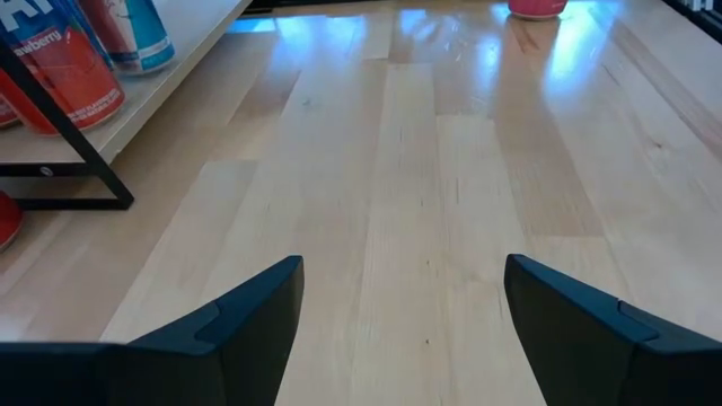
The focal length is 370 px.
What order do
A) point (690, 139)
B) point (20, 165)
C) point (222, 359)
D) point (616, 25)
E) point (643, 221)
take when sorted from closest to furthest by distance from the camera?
point (222, 359) → point (643, 221) → point (20, 165) → point (690, 139) → point (616, 25)

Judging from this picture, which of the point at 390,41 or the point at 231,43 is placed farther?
the point at 231,43

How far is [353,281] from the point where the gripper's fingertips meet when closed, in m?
0.103

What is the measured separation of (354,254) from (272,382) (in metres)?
0.141

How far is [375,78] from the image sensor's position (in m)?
0.368

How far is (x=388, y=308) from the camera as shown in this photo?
0.640ft

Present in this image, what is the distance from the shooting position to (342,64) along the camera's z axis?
15.50 inches

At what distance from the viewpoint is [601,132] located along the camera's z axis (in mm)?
280

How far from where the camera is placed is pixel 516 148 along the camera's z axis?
0.905 ft

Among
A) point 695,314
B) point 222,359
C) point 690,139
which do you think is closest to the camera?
point 222,359

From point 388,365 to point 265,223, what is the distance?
0.123m

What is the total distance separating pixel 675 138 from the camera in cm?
26.8

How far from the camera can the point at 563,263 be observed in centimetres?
20.4

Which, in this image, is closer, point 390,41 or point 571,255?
point 571,255

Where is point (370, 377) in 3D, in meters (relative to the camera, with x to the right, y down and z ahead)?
(0.003, 0.080, 0.172)

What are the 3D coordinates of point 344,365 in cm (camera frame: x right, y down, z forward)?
(-0.9, 7.7, 17.6)

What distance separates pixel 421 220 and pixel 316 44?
0.302m

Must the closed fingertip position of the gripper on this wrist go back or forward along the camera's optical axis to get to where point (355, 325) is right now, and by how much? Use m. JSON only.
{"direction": "forward", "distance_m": 0.081}

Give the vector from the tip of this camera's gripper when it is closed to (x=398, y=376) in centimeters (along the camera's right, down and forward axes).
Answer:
(0.6, 6.0, 6.1)

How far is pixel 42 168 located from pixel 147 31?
13.3cm

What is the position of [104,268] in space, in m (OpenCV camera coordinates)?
(-0.165, 0.039, 0.230)

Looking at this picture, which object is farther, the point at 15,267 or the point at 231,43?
the point at 231,43

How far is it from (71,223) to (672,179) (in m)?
0.418

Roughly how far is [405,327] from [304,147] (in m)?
0.172

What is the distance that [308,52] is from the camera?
42.4 centimetres

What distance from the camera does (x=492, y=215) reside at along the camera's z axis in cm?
23.3

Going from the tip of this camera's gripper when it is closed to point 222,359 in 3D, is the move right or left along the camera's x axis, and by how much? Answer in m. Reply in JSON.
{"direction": "left", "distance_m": 0.033}
